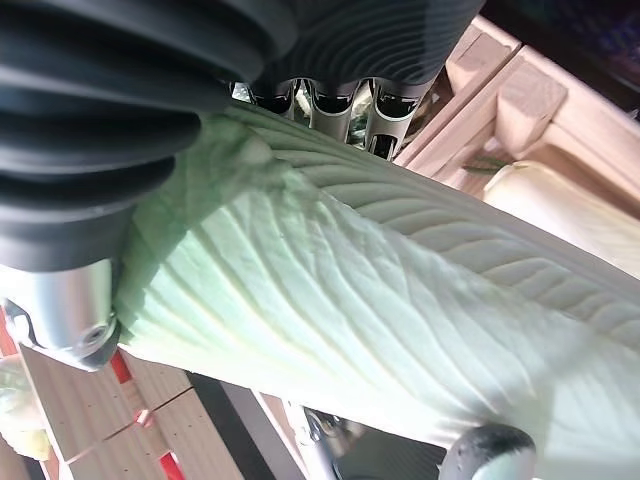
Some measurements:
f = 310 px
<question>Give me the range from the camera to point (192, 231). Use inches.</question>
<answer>3.2 in</answer>
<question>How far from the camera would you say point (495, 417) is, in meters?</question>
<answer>0.090 m</answer>
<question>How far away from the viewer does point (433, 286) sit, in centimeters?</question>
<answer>8.6 cm</answer>
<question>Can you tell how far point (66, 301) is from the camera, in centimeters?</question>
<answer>6.6 cm</answer>
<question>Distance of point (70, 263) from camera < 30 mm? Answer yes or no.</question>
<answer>no</answer>
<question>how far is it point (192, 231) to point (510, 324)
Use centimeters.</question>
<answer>8.8 cm</answer>
